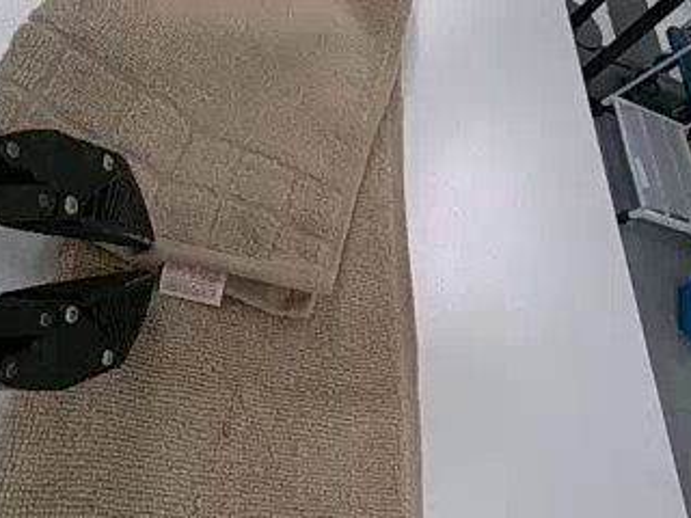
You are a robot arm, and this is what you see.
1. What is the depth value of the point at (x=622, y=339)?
30.7 cm
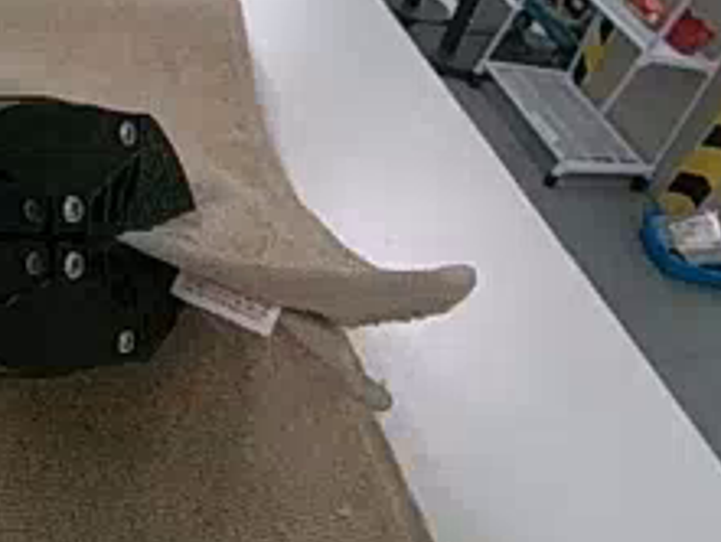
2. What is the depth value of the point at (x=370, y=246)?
38.3 cm
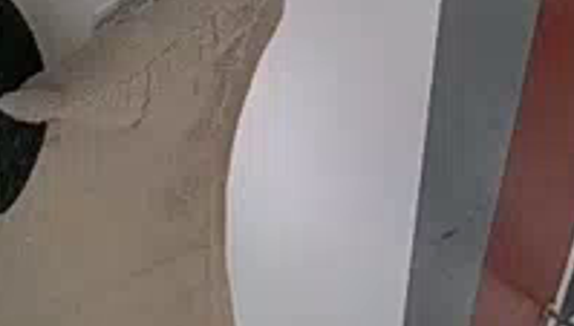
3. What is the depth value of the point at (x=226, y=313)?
39.7 cm
